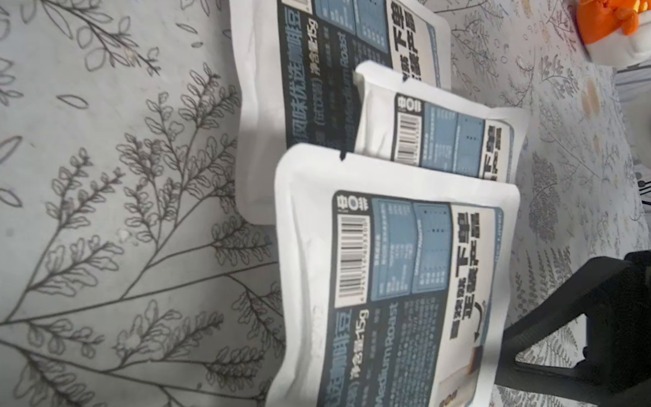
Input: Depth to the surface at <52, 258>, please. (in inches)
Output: 3.1 inches
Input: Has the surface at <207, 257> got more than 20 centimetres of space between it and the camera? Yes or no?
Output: no
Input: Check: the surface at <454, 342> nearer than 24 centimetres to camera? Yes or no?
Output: yes
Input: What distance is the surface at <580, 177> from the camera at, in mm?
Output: 367 millimetres
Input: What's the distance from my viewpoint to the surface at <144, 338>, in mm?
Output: 87 millimetres
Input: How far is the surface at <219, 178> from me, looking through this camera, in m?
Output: 0.109 metres
